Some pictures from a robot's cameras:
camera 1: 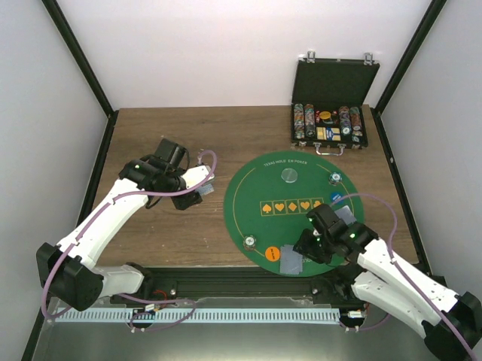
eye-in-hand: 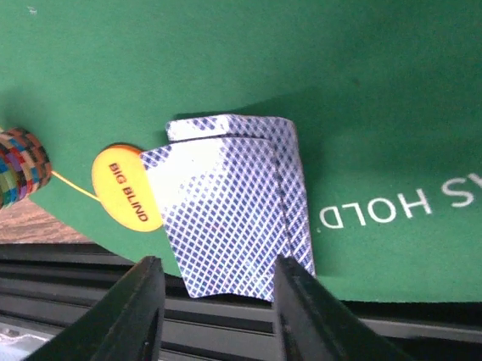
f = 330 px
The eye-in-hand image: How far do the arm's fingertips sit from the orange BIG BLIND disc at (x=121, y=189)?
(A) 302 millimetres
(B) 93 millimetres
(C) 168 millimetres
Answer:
B
